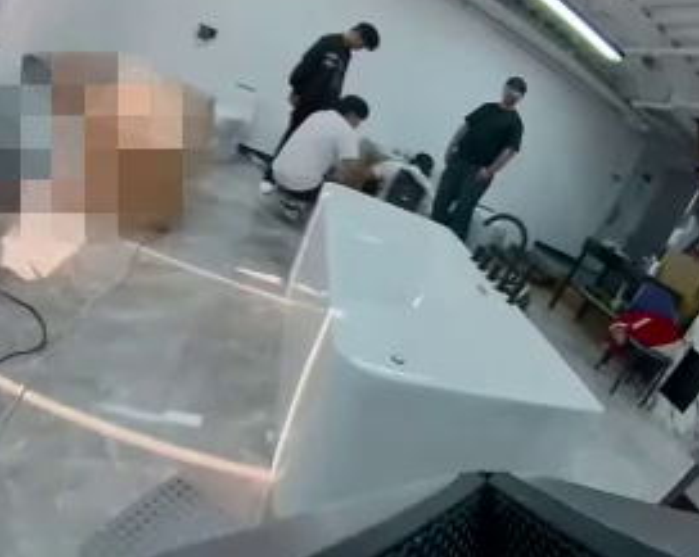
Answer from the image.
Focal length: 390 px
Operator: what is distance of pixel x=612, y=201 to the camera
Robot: About 460 cm from the camera.
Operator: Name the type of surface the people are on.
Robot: A smooth grey floor
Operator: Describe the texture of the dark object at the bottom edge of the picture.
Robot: It has a fine mesh-like texture inside a smooth dark frame.
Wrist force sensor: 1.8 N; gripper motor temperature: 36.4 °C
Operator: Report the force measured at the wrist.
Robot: The wrist force sensor reads 1.8 N.
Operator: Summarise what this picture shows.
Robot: A tilted view of a workshop-like room shows a large glossy white tub-like object in front, with a few people standing and crouching near a white wall behind it.
